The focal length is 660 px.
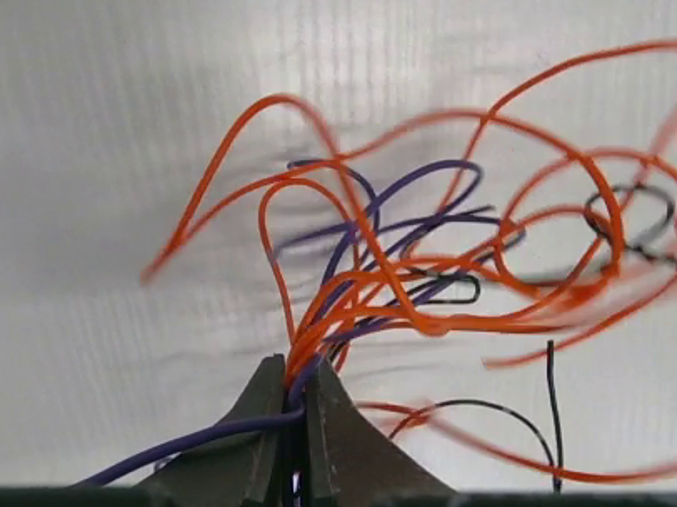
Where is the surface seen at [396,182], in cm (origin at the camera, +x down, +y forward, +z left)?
(-2.1, 20.3, -1.6)

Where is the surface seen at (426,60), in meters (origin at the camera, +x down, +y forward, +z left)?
(-0.055, 0.195, -0.024)

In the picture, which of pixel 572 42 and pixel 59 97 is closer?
pixel 59 97

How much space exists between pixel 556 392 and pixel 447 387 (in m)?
0.043

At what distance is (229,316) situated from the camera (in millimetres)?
203

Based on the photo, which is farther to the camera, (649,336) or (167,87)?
(649,336)

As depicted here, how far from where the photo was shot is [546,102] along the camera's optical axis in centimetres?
20.8

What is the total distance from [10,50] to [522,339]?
18.0 cm

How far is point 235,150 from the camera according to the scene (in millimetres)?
189

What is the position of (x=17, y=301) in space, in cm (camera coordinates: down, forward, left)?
(1.4, 18.6, 9.6)

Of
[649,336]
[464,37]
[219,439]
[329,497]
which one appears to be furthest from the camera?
[649,336]

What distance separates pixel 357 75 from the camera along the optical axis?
0.192 m

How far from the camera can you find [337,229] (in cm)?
20.3

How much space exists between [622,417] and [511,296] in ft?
0.254

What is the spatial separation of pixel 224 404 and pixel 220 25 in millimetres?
116

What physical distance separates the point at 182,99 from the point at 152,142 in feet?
0.048

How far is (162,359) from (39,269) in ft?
0.151

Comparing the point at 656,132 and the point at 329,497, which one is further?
the point at 656,132

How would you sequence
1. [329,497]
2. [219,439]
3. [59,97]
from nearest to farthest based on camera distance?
1. [329,497]
2. [219,439]
3. [59,97]

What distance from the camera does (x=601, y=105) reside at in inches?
8.36

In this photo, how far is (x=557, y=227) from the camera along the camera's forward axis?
221 millimetres

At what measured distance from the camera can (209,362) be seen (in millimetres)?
206

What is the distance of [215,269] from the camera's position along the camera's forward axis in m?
0.198
